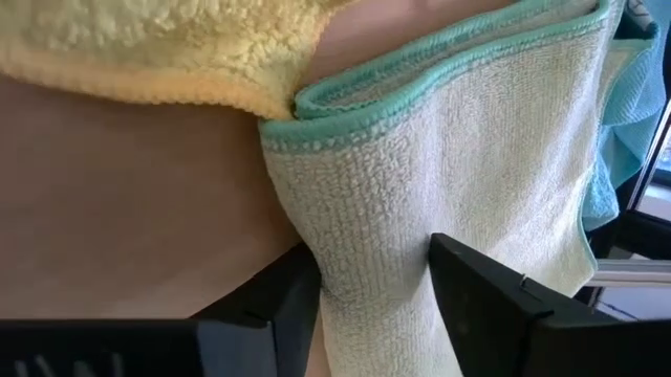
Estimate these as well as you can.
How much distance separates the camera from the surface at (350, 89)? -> 9 centimeters from the camera.
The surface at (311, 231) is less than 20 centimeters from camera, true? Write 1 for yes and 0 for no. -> 1
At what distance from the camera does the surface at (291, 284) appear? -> About 7 centimeters from the camera.
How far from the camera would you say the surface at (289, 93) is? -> Its depth is about 8 centimeters.
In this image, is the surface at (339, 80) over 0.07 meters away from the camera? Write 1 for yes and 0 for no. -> 1
